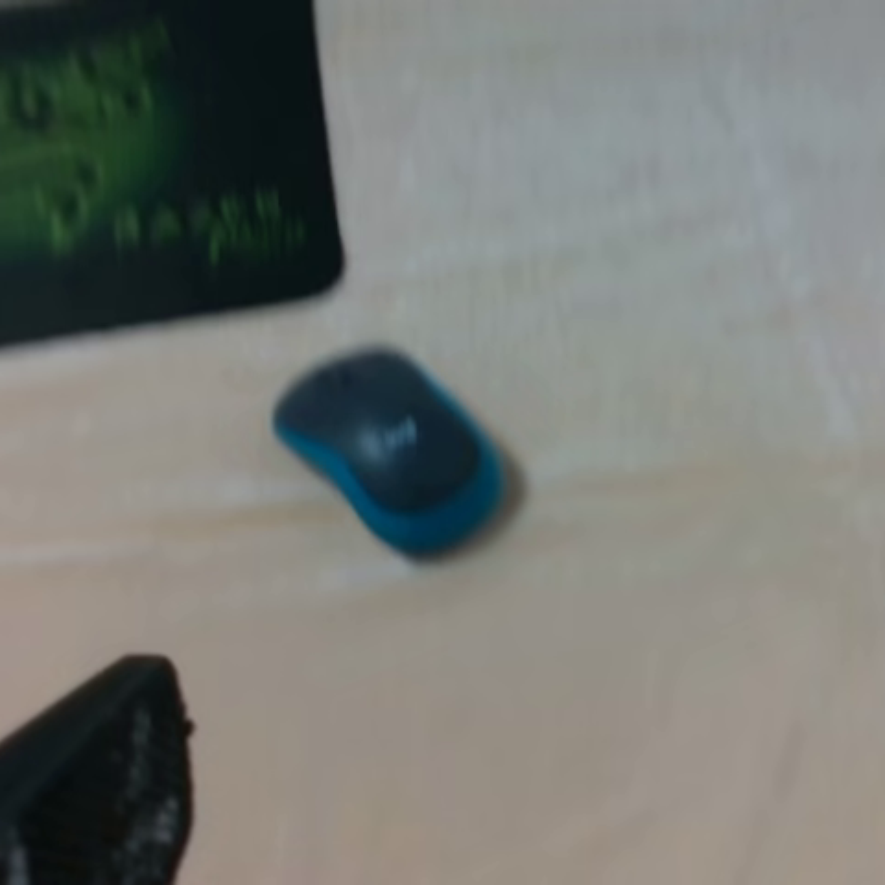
**Can you tell me the distance from the gripper's fingers to the mouse seen at (371, 419)? I need it in cm. Reply in plain English.**
Distance from the fingertips to the mouse seen at (371, 419): 27.3 centimeters.

